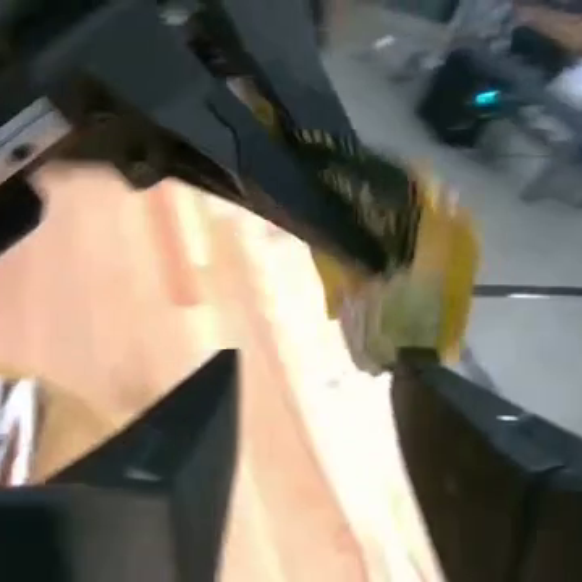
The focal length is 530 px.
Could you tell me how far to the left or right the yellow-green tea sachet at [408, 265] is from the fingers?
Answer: 0.6 inches to the right.
